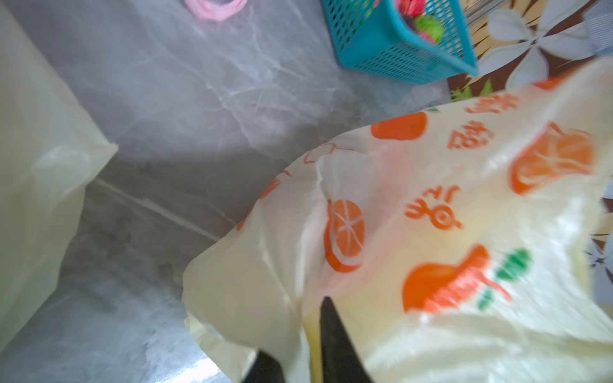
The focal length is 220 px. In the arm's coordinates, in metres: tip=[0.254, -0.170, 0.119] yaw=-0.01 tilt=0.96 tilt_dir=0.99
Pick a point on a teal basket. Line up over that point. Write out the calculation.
Teal basket: pixel (377, 47)
Where the gripper would land: (225, 287)
Offset right in the picture ≈ 0.139 m
Offset up in the picture ≈ 0.260 m
Picture right, in the arm's axes = (cos(yaw), sin(yaw)) = (cos(-0.01), sin(-0.01)) = (1.000, -0.010)
Picture up, in the arm's axes = (-sin(yaw), cos(yaw)) = (0.010, 1.000)
Move = offset right × picture right + offset up × picture up = 0.139 × (1.000, -0.010) + 0.260 × (0.010, 1.000) = (0.142, 0.259) m
New position = tip + move = (0.254, -0.170) + (0.142, 0.259) = (0.396, 0.089) m
Length of the move = √(0.142² + 0.259²) = 0.295 m
Lined up already (within 0.02 m)? 0.295 ≥ 0.02, so no
